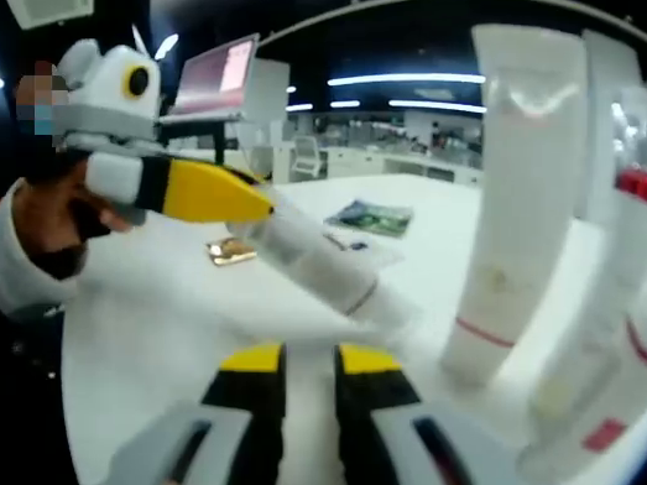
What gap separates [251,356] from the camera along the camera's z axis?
0.320 feet

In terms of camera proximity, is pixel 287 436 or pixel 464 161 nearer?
pixel 287 436

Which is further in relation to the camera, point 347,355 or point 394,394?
point 347,355

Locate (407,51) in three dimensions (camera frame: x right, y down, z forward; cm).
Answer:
(143.2, -311.1, 324.4)

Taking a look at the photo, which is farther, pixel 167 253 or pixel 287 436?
pixel 167 253

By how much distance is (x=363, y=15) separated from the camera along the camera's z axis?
248.7 centimetres

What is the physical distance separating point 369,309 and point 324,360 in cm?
4.1

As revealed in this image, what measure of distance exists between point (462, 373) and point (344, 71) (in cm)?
548.3

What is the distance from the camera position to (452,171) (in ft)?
7.538

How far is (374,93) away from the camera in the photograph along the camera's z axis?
4.666 m

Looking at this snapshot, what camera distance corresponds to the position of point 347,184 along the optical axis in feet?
2.335

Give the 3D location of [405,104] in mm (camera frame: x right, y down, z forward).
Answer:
(1709, -2806, 4600)

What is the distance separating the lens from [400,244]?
0.317 m

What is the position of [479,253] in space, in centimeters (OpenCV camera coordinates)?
(7.4, 0.6, 10.8)

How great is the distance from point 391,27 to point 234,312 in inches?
162.24

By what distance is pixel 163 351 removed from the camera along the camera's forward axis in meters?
0.128

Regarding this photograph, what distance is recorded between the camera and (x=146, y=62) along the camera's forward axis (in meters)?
0.119

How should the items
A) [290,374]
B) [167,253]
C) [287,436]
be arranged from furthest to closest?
[167,253] > [290,374] > [287,436]

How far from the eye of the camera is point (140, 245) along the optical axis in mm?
265

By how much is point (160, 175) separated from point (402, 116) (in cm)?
552.4

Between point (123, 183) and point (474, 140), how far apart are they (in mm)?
5466

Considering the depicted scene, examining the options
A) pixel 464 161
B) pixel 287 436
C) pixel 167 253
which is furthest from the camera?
pixel 464 161

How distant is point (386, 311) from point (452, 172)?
2598mm
